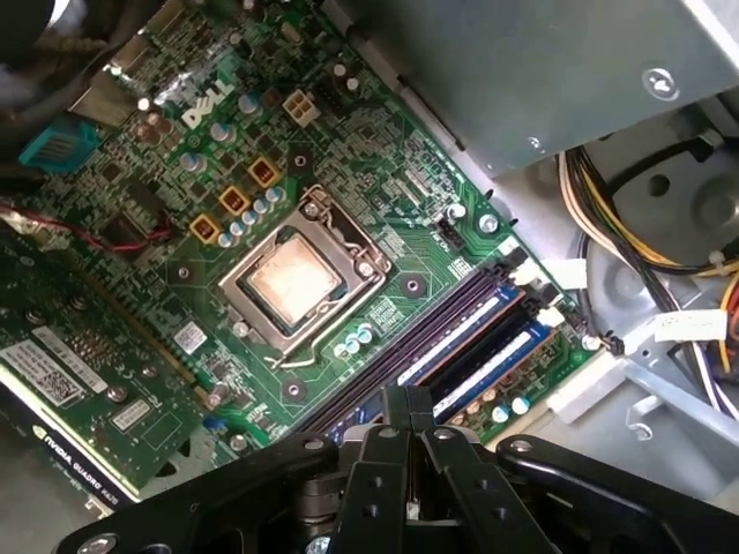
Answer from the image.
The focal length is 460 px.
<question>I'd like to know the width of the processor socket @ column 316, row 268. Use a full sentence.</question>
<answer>The real-world width of the processor socket @ column 316, row 268 is close to 0.068 metres.</answer>
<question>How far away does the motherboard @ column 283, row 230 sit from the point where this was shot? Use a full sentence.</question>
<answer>From where the picture was taken, the motherboard @ column 283, row 230 is about 0.202 metres away.</answer>
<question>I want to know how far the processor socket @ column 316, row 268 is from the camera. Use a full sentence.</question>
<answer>Judging by eye, the processor socket @ column 316, row 268 is 0.203 metres from the camera.</answer>
